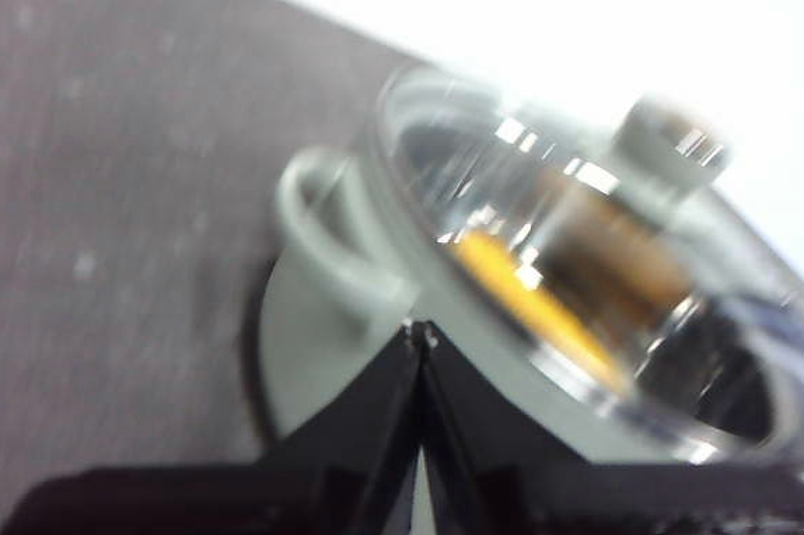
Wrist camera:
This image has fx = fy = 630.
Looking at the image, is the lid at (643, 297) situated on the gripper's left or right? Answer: Right.
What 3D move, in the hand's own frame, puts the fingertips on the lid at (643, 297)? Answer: Right 12.4 cm, then down 9.6 cm, then forward 20.1 cm.
